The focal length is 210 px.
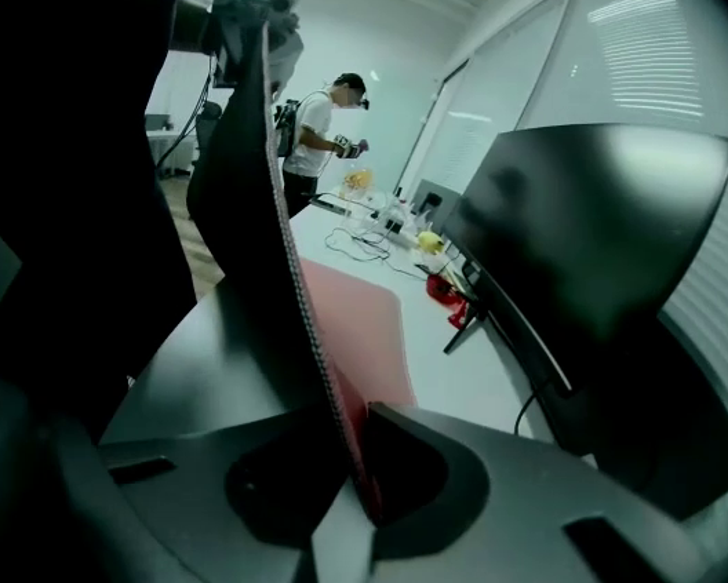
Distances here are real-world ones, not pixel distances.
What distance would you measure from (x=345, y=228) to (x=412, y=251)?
23.8 cm

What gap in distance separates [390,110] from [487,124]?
2.182 m

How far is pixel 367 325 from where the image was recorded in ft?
1.061

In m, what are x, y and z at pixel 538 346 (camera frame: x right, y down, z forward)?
(0.234, 0.072, 0.225)

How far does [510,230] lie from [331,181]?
2.980 m

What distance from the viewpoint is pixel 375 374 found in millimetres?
252

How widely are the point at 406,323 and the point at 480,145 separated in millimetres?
1102

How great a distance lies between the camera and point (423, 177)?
1.658m

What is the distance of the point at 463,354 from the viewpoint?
351mm

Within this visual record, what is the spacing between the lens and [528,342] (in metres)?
0.243

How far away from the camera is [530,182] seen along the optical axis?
0.327m

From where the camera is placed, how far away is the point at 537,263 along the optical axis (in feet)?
0.891

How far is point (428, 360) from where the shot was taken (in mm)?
309

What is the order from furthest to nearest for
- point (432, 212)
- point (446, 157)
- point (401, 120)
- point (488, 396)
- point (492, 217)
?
point (401, 120), point (446, 157), point (432, 212), point (492, 217), point (488, 396)

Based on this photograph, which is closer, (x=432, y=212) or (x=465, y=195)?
(x=465, y=195)

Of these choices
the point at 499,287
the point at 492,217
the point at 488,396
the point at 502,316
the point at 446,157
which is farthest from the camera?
the point at 446,157

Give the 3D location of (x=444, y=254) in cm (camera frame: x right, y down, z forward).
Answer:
(32.4, -15.1, 80.0)

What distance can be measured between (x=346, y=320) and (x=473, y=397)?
0.759 ft

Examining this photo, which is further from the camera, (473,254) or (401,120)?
(401,120)

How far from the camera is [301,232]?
0.519 metres

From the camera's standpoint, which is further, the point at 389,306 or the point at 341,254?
the point at 341,254

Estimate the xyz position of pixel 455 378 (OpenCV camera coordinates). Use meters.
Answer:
(0.145, 0.136, 0.296)

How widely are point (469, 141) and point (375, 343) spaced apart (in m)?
1.353
